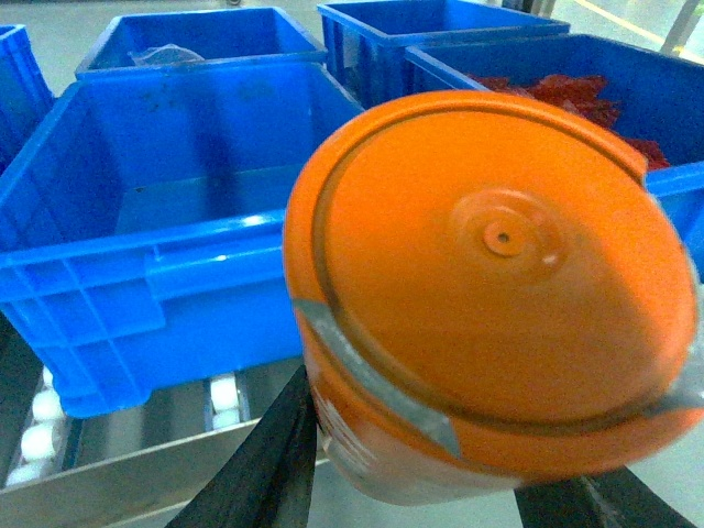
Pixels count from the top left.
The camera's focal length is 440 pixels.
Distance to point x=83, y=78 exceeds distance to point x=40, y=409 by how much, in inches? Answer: Approximately 7.6 in.
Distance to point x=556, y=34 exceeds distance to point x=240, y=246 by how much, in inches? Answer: Approximately 18.9 in.
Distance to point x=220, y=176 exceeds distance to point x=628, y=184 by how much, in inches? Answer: Approximately 24.3 in.
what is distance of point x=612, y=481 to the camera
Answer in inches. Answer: Approximately 2.6 in.
